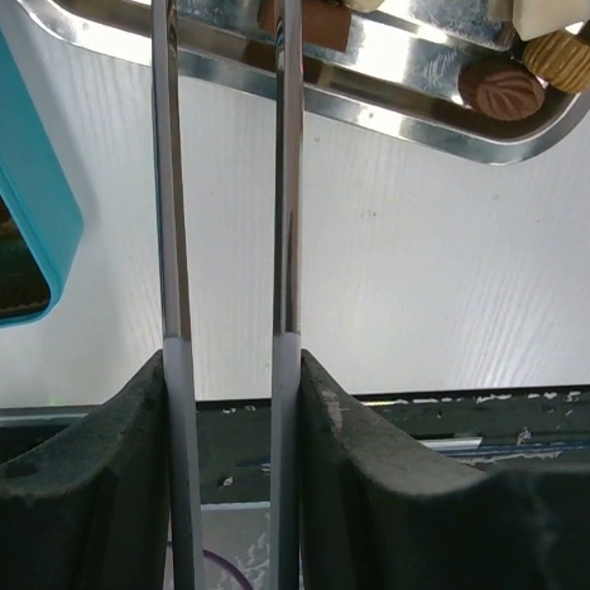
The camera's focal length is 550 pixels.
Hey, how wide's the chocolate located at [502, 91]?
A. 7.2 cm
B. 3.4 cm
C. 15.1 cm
B
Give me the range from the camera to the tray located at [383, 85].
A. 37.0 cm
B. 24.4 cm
B
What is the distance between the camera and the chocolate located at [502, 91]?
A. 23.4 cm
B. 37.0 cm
A
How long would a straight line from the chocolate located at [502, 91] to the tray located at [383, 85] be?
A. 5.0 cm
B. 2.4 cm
A
